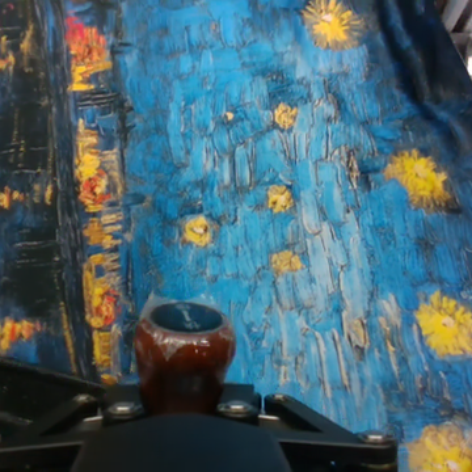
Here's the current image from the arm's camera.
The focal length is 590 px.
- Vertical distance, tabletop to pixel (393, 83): 0 inches.
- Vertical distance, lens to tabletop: 17 inches.
